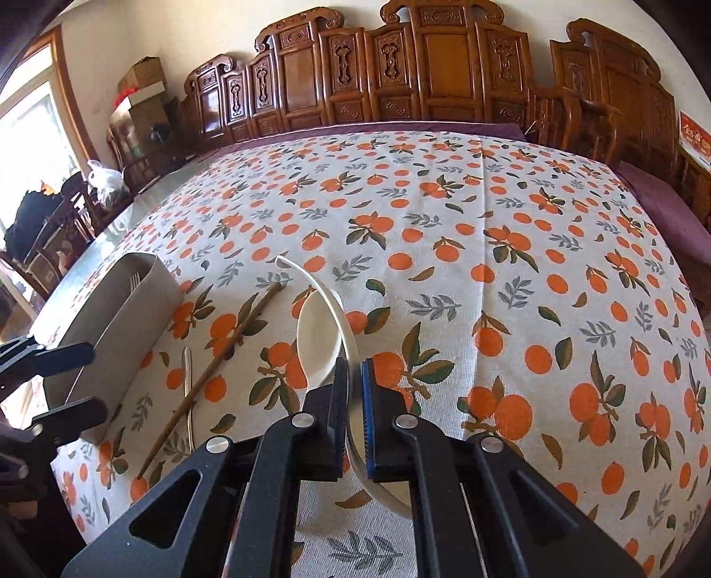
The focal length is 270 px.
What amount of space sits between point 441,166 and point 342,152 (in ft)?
0.628

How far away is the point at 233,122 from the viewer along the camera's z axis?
1271 mm

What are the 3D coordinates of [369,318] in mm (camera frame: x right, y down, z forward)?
(11, 13, 194)

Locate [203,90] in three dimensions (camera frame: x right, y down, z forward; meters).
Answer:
(-0.984, -1.366, 1.184)

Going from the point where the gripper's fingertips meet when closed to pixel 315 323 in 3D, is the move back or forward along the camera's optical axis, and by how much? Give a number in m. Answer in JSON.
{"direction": "forward", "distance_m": 0.055}

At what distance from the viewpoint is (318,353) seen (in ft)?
0.576

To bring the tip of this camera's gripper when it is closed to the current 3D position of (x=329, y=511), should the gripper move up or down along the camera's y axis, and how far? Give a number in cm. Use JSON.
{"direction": "down", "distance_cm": 7.6}

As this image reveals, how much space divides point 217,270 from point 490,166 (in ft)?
1.278

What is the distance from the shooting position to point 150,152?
1254 millimetres

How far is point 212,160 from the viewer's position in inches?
26.87

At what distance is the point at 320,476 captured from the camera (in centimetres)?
6.5

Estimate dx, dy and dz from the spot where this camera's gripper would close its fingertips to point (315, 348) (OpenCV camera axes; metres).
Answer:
(-0.027, -0.005, 0.048)

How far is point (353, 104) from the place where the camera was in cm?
100.9

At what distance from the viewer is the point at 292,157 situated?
18.95 inches

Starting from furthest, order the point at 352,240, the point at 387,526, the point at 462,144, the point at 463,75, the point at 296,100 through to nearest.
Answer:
the point at 296,100
the point at 463,75
the point at 462,144
the point at 352,240
the point at 387,526

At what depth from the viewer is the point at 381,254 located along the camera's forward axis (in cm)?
23.7

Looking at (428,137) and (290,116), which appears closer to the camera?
(428,137)

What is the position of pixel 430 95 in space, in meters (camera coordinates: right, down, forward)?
(0.313, -0.839, 0.861)

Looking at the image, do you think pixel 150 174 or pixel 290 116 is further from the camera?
pixel 150 174

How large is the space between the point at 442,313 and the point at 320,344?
0.087m

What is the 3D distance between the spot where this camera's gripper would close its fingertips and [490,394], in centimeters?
8.3

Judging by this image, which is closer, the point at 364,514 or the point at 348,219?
the point at 364,514

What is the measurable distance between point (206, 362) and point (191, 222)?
30.0cm

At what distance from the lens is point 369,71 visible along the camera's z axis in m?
0.884

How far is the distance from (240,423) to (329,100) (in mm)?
1339

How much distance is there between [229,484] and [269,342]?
5.66 inches

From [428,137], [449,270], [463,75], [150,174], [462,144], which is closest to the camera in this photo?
[449,270]
